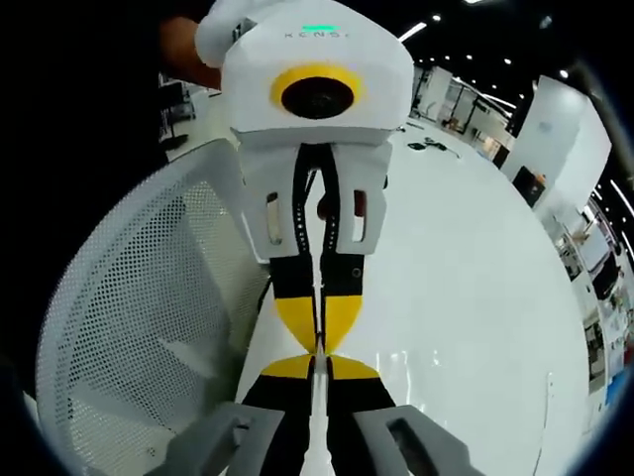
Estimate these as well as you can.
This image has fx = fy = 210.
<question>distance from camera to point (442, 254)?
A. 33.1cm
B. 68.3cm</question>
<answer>A. 33.1cm</answer>
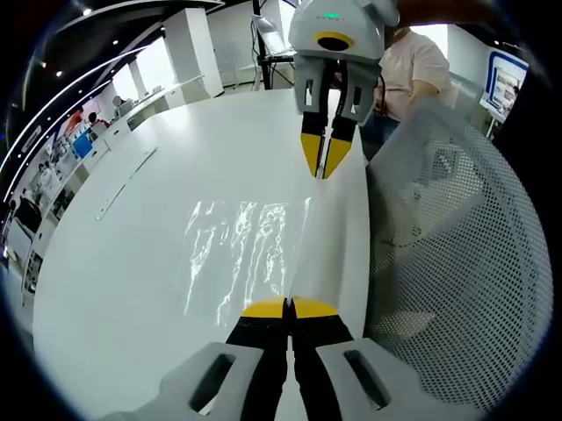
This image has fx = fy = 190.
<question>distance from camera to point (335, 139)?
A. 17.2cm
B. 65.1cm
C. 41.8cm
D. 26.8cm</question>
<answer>A. 17.2cm</answer>
